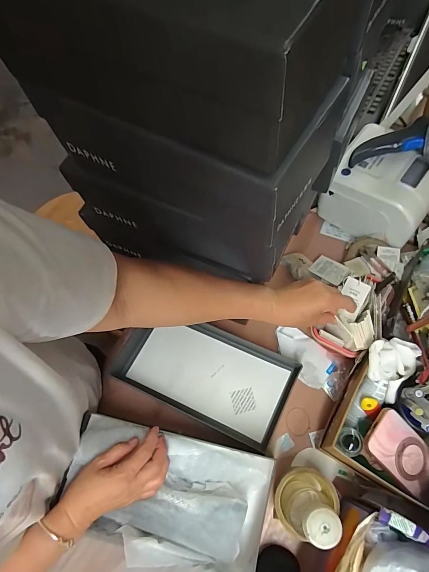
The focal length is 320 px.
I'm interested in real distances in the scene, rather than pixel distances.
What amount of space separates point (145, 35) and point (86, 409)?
451 millimetres

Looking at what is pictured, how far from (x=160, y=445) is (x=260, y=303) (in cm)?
24.9

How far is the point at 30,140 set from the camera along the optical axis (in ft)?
6.669

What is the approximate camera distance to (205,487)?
447mm

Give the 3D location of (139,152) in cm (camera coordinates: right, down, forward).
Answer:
(-7.3, -13.1, 35.6)

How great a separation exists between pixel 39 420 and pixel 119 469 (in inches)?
6.96

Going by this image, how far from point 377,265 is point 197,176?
437mm

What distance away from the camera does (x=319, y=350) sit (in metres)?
0.568

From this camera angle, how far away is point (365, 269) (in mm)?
592

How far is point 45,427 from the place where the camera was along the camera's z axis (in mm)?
285

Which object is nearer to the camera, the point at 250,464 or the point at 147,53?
the point at 147,53

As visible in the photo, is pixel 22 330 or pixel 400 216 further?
pixel 400 216

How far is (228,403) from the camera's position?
0.546m

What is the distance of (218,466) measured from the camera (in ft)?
1.458

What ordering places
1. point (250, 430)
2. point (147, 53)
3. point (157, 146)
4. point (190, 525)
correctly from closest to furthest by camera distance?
point (147, 53)
point (157, 146)
point (190, 525)
point (250, 430)

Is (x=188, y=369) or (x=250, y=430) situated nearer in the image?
(x=250, y=430)

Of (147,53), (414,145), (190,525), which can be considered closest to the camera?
(147,53)

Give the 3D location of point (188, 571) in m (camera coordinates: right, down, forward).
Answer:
(-0.032, 0.353, 0.357)

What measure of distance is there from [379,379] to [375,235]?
0.316 meters

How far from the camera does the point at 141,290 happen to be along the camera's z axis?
1.168ft

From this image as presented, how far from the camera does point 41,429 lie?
27.8cm

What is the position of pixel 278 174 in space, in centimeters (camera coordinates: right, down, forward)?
(5.6, -9.2, 28.5)

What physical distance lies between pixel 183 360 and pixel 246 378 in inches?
4.78
